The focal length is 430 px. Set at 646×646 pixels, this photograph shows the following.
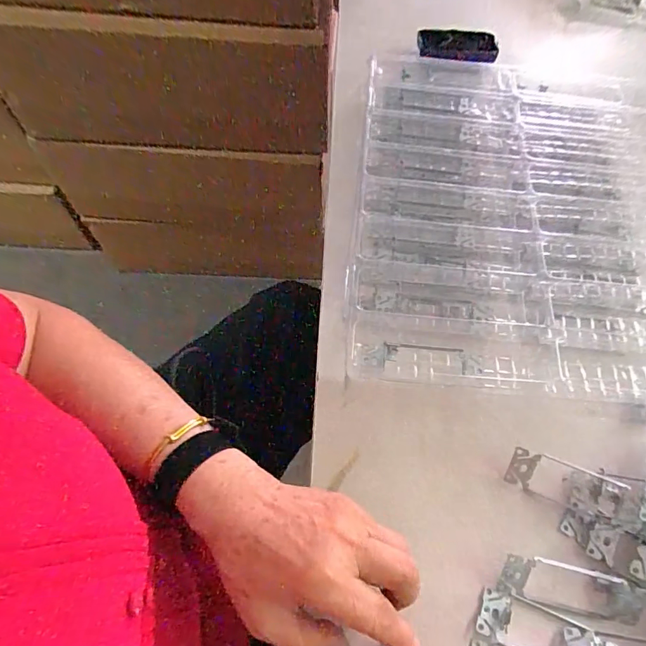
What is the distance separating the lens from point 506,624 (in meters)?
0.275

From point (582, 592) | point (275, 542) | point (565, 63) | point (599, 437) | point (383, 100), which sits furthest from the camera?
point (565, 63)

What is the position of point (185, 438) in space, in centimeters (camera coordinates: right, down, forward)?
(-9.3, 8.2, 30.3)

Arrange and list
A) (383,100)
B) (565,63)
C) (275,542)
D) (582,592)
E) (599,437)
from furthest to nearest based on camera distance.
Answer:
(565,63), (383,100), (599,437), (582,592), (275,542)

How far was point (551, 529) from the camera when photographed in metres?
0.313

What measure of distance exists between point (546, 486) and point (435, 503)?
0.318 feet

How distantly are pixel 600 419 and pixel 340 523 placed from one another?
10.38 inches

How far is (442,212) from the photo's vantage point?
0.449m

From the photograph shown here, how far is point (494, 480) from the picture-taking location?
13.34 inches

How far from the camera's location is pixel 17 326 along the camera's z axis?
1.058 ft

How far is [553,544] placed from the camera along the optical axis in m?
0.306

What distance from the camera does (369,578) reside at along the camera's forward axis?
245 millimetres

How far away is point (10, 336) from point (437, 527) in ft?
1.096

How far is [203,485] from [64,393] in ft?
0.380

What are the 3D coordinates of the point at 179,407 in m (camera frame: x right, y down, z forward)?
(-0.104, 0.065, 0.327)

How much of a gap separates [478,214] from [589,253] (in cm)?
11.8

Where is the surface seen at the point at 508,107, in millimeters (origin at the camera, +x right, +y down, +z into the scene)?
(222, -249, 527)

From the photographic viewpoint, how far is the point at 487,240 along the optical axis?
0.423 m

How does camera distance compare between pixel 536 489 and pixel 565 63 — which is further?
pixel 565 63

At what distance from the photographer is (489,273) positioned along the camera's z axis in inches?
15.74

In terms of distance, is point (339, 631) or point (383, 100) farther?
point (383, 100)

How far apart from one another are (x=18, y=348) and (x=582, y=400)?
44.2 centimetres

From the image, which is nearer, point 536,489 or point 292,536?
point 292,536
